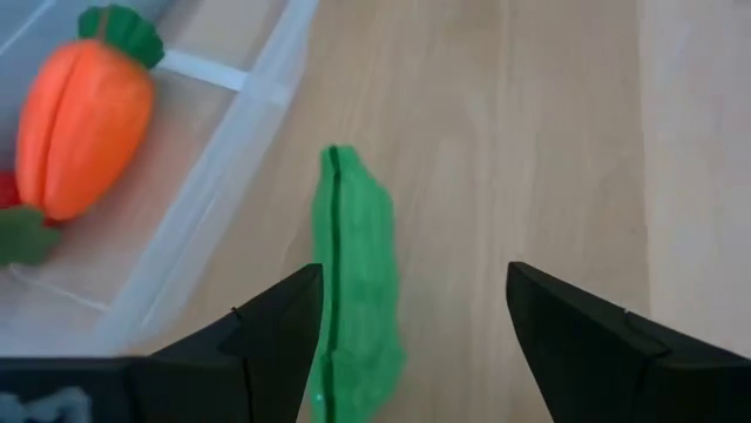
the green pod @ (x=358, y=362) left-right relation to gripper: left
the green pod @ (x=358, y=362) range from camera: 11.0 cm
